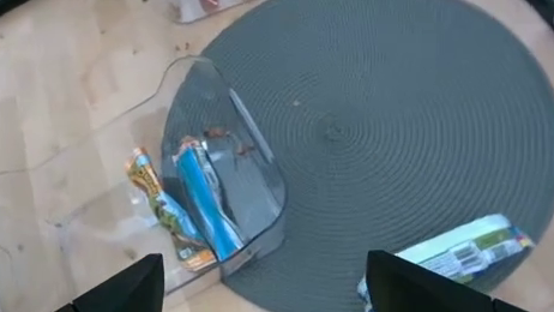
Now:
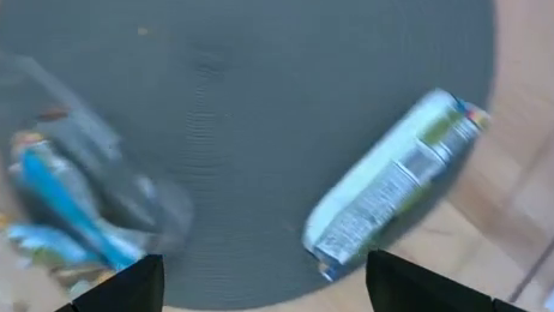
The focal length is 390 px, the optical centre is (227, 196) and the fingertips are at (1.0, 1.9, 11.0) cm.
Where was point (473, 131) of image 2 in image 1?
[517, 251]
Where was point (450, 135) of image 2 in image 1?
[499, 247]
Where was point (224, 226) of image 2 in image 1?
[304, 253]
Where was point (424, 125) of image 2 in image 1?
[482, 234]
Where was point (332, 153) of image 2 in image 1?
[405, 231]
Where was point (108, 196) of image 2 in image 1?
[227, 199]
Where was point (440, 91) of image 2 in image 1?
[502, 217]
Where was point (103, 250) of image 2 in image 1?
[211, 235]
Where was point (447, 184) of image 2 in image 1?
[488, 287]
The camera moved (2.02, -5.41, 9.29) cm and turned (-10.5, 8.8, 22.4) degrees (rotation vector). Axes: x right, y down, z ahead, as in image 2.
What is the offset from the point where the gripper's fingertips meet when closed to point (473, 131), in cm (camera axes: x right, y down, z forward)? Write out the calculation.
Match in image 1: (517, 251)
Lens distortion: small
Corrected for the turn = (517, 251) rotated by (10.5, -8.8, -22.4) degrees = (424, 85)
Parallax in x = 424 - 473 = -49 px
Pixels from centre = 424 - 227 = 197 px
Depth = (focal length * move right - pixels from centre * move ahead) / parallax = (390 * 2.02 - 197 * 9.29) / (-49) = (787.8 - 1830.13) / (-49) = -1042.33 / (-49) = 21.3 cm
Right of the camera = (x - centre x) * depth / focal length = (473 - 227) * 21.3 / 390 = 13.4 cm
Down from the camera = (y - centre y) * depth / focal length = (131 - 196) * 21.3 / 390 = -3.5 cm
Offset = (right, down, depth) - fingertips = (13.4, -3.5, 21.3) - (1.0, 1.9, 11.0) = (12.4, -5.4, 10.3) cm
If I closed now, would that point be between the fingertips? no
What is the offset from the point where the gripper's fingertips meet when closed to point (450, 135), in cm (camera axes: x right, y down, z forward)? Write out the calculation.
Match in image 1: (499, 247)
Lens distortion: small
Corrected for the turn = (499, 247) rotated by (10.5, -8.8, -22.4) degrees = (408, 87)
Parallax in y = 87 - 135 = -48 px
Pixels from centre = 87 - 196 = -109 px
Depth = (focal length * move down - pixels from centre * move ahead) / parallax = (390 * (-5.41) - (-109) * 9.29) / (-48) = (-2109.9 - (-1012.61)) / (-48) = -1097.29 / (-48) = 22.9 cm
Right of the camera = (x - centre x) * depth / focal length = (450 - 227) * 22.9 / 390 = 13.1 cm
Down from the camera = (y - centre y) * depth / focal length = (135 - 196) * 22.9 / 390 = -3.6 cm
Offset = (right, down, depth) - fingertips = (13.1, -3.6, 22.9) - (1.0, 1.9, 11.0) = (12.1, -5.5, 11.9) cm
If I closed now, would that point be between the fingertips? no
